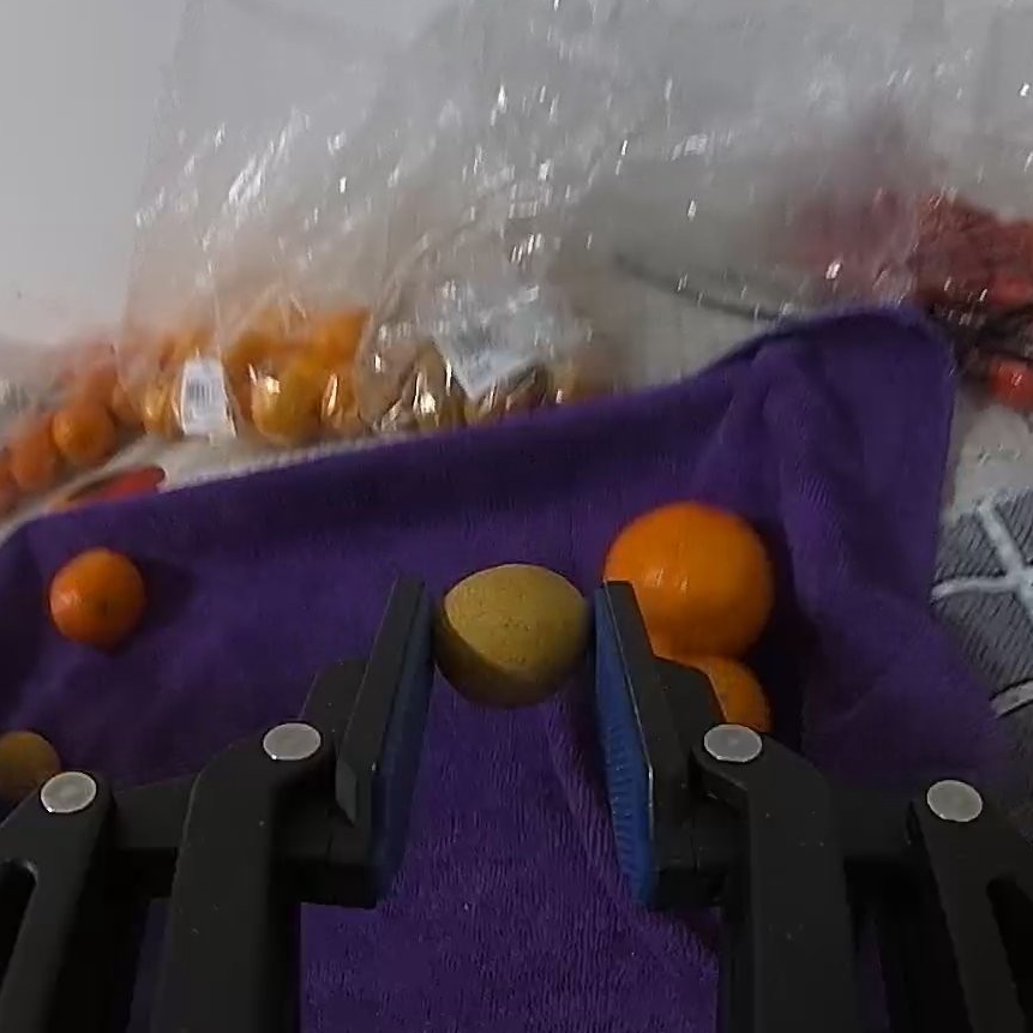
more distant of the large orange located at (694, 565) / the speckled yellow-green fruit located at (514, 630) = The large orange.
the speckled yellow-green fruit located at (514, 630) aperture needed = 0.9in.
